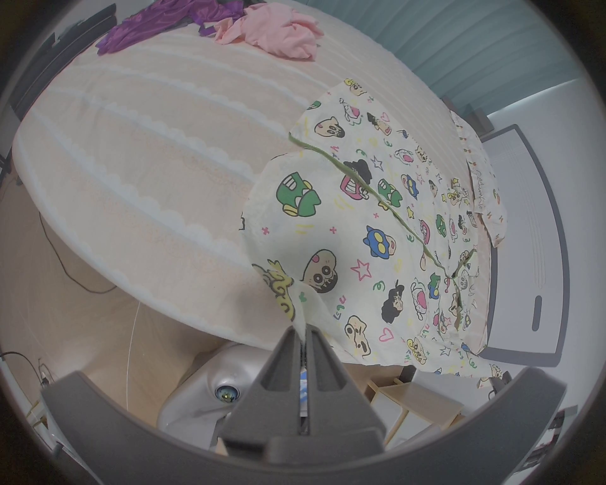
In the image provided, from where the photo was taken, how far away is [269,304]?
14.6 cm

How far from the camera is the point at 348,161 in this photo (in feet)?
0.662

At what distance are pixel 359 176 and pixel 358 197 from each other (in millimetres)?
32

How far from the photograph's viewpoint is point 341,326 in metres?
0.158

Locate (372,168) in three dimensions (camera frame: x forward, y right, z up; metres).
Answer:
(0.219, 0.105, 0.110)

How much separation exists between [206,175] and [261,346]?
0.591ft

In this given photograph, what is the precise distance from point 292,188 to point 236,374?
0.366m

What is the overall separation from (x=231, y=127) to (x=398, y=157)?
280mm

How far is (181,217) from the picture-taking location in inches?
4.95

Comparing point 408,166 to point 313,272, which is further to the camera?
point 408,166

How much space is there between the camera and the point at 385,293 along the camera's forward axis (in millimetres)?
194

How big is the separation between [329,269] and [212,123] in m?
0.209

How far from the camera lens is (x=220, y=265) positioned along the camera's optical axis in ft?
0.442

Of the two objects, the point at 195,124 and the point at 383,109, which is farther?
the point at 383,109

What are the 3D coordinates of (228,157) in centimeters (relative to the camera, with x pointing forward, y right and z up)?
(14.8, -7.5, 8.7)

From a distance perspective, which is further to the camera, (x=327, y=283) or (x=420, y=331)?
(x=420, y=331)

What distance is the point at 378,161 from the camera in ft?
0.751

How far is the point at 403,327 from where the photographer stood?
0.202 meters

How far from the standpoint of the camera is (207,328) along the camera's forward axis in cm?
13.2

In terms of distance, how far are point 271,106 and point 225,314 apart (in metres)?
0.252

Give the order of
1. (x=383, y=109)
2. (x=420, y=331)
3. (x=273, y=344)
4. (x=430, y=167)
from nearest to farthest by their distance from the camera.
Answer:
(x=273, y=344) < (x=420, y=331) < (x=383, y=109) < (x=430, y=167)

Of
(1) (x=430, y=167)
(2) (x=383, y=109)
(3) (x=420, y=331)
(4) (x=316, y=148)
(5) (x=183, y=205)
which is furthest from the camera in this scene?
(1) (x=430, y=167)

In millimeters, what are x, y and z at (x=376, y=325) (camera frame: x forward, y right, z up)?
(183, 94, -106)
